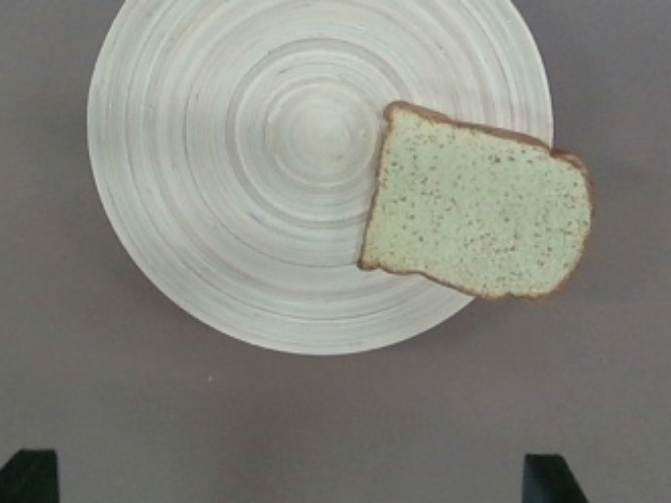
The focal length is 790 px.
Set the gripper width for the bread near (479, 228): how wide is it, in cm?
Approx. 13.9 cm
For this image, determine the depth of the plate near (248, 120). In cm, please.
Approx. 53.6 cm
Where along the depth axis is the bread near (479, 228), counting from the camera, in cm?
Approx. 51.2 cm
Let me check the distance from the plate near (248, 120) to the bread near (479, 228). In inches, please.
Approx. 6.7 in
